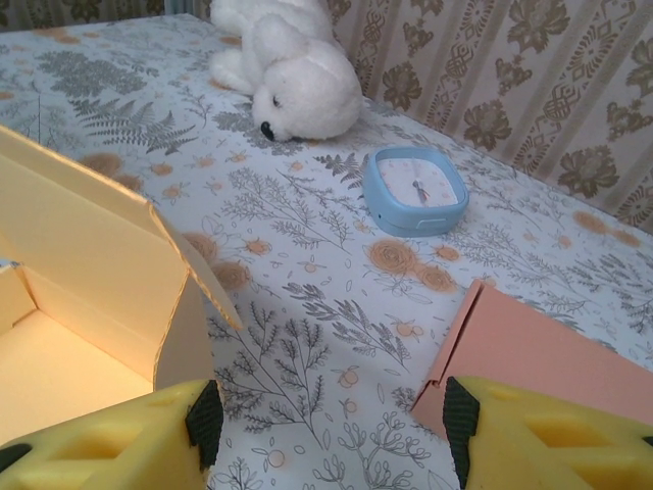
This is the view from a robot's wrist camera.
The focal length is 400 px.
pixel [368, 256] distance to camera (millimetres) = 352
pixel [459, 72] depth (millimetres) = 542
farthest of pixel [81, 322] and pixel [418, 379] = pixel [418, 379]
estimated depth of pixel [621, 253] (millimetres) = 424
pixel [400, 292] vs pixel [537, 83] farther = pixel [537, 83]
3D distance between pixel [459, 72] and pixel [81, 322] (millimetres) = 529
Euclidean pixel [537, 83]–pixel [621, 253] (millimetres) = 228
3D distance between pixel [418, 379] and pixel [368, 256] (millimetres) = 117
